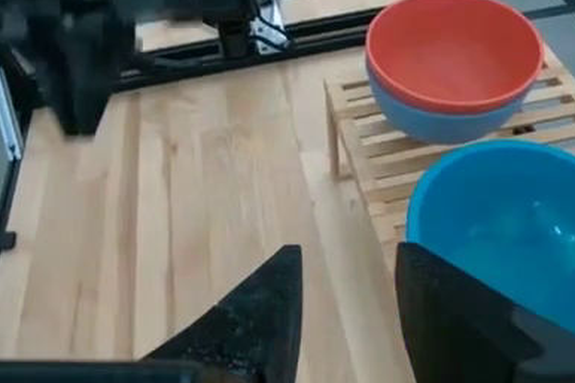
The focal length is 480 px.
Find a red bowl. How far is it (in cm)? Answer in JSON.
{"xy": [455, 45], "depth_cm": 47.2}
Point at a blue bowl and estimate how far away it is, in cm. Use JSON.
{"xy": [522, 213], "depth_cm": 33.5}
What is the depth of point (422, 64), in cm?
46.5
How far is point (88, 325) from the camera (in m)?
0.561
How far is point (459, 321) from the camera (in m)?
0.071
